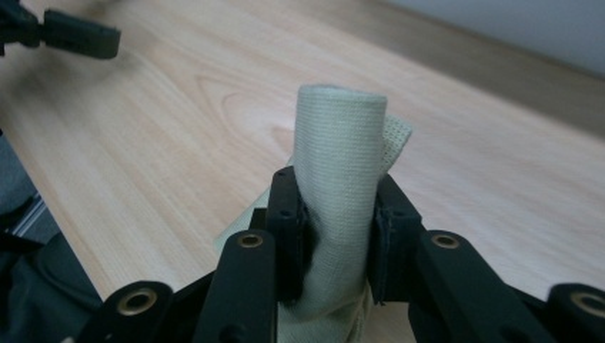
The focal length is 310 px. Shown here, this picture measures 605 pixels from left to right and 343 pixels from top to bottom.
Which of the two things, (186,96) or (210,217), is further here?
(186,96)

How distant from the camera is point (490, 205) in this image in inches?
4.84

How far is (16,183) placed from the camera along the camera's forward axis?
3.446 feet

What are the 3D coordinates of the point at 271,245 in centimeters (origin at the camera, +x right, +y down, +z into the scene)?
(-0.7, 1.6, 6.8)

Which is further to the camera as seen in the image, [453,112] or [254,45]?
[254,45]

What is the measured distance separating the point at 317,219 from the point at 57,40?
0.726 ft

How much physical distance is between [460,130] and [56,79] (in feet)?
0.986

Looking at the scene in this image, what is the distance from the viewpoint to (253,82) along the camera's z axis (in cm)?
18.3

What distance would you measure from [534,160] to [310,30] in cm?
13.3

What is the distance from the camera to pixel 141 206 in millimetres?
178

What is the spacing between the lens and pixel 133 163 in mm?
191

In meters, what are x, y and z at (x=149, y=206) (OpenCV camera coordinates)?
(-0.087, 0.020, 0.176)

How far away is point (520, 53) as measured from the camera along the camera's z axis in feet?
0.458

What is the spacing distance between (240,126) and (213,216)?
0.171 ft

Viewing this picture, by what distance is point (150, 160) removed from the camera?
18.8 cm

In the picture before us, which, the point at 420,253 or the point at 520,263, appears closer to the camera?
the point at 420,253

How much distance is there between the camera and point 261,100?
0.177 metres

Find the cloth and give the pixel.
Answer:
(341, 186)
